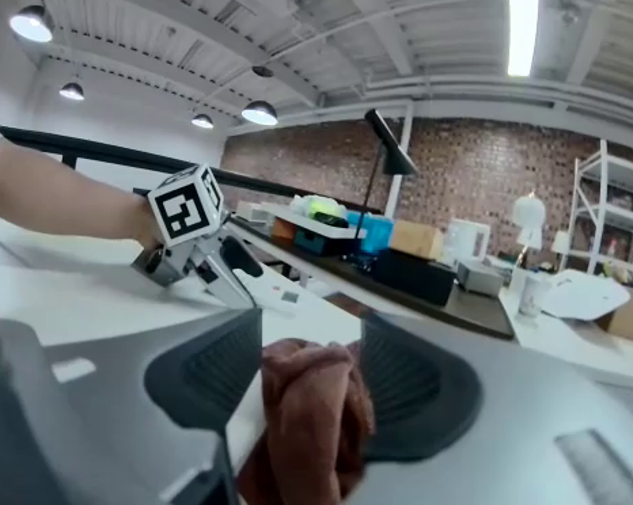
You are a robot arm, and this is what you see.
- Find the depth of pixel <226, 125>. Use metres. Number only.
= 4.815
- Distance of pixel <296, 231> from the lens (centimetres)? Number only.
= 77.1
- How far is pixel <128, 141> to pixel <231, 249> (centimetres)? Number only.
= 578.1
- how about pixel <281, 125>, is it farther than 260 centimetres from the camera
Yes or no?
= Yes
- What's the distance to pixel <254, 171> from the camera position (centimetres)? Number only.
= 472.8
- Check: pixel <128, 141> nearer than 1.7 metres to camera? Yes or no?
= No
